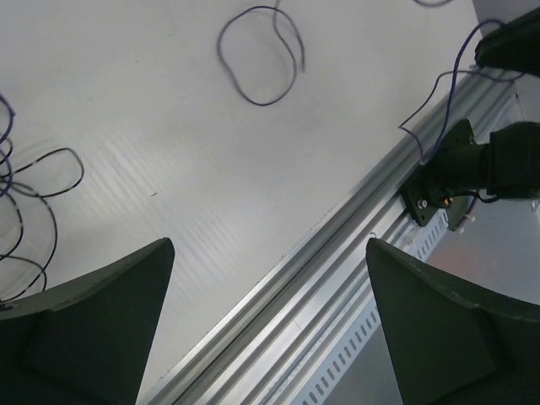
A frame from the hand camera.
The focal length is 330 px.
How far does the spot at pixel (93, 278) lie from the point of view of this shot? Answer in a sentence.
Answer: The picture puts the spot at pixel (93, 278) at a depth of 4.0 inches.
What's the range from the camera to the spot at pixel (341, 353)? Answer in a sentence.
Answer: The range from the camera to the spot at pixel (341, 353) is 15.2 inches.
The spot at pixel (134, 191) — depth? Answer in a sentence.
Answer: The camera depth at the spot at pixel (134, 191) is 10.3 inches.
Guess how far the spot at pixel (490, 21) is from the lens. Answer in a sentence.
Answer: The spot at pixel (490, 21) lies at roughly 22.0 inches from the camera.
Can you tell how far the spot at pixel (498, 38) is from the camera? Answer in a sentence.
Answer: The distance from the camera to the spot at pixel (498, 38) is 7.5 inches.
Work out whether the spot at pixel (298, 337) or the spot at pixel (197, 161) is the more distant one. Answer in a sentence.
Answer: Depth comparison of the spot at pixel (298, 337) and the spot at pixel (197, 161): the farther is the spot at pixel (298, 337).
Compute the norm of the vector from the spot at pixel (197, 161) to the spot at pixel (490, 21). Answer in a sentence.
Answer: In the real scene, the spot at pixel (197, 161) and the spot at pixel (490, 21) are separated by 23.7 inches, point to point.
